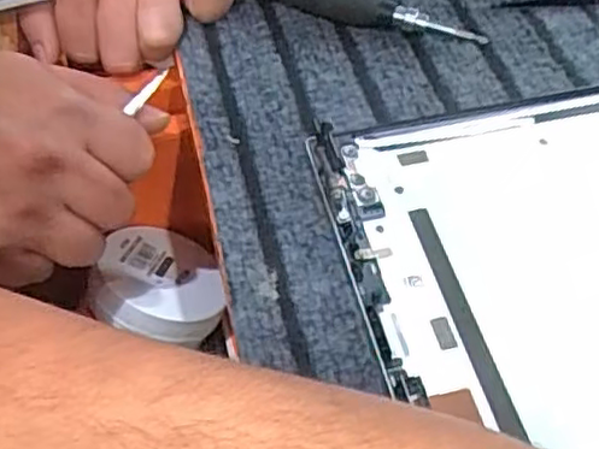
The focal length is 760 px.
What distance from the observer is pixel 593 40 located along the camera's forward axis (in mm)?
414

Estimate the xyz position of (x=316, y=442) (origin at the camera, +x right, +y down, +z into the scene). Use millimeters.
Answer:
(5, 59, 211)

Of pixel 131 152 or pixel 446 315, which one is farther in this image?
pixel 131 152

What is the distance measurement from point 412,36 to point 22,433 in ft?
0.93

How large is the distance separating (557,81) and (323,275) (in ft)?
0.58

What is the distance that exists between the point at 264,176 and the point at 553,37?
184 mm

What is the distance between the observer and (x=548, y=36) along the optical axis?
414mm

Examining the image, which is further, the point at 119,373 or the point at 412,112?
the point at 412,112

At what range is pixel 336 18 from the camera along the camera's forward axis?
1.386 ft

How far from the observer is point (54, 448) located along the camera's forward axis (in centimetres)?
22.0

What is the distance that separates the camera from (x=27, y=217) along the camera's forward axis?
1.059 feet

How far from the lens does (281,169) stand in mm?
357

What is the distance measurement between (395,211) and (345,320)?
2.40 inches

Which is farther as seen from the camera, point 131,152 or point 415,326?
point 131,152

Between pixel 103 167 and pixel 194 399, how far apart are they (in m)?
0.15

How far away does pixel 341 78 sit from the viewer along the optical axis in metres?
0.40

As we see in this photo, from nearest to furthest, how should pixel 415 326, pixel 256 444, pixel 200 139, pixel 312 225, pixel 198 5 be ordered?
1. pixel 256 444
2. pixel 415 326
3. pixel 312 225
4. pixel 200 139
5. pixel 198 5

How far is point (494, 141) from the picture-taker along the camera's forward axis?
0.36 meters

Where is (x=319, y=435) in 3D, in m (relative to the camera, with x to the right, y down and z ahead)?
(0.006, 0.057, 0.211)

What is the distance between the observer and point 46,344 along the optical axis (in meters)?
0.23

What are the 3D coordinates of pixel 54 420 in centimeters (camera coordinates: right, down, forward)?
(-7.0, 5.6, 22.0)

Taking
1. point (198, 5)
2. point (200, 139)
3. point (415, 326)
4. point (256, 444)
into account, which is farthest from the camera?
point (198, 5)

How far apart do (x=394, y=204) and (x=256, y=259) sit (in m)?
0.07
